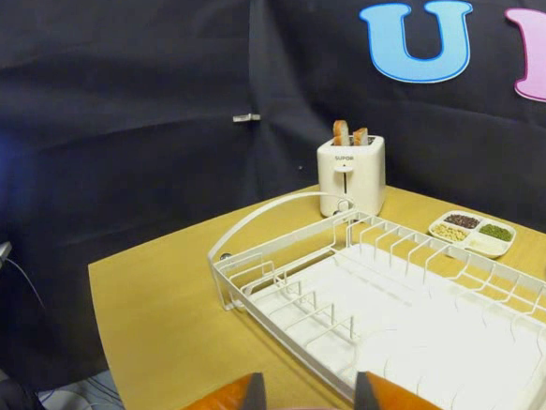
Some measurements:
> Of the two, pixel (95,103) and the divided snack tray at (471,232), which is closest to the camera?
The divided snack tray at (471,232) is closer to the camera.
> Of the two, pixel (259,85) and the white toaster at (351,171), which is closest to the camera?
The white toaster at (351,171) is closer to the camera.
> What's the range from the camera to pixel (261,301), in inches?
That's 15in.
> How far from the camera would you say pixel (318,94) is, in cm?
Roughly 92cm from the viewpoint.
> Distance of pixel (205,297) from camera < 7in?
No
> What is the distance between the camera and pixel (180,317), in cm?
Its depth is about 38cm.
